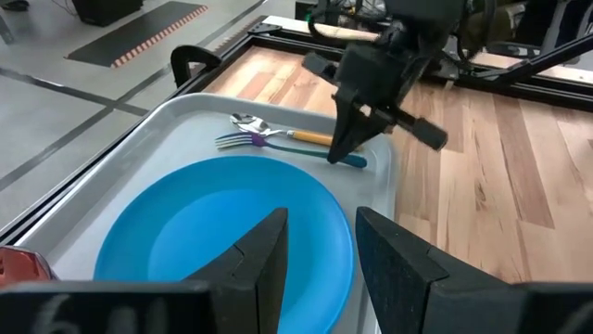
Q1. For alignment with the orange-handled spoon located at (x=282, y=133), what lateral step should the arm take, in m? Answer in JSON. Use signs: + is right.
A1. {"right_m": -0.036}

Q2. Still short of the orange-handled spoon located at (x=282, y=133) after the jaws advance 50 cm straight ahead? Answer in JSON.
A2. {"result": false}

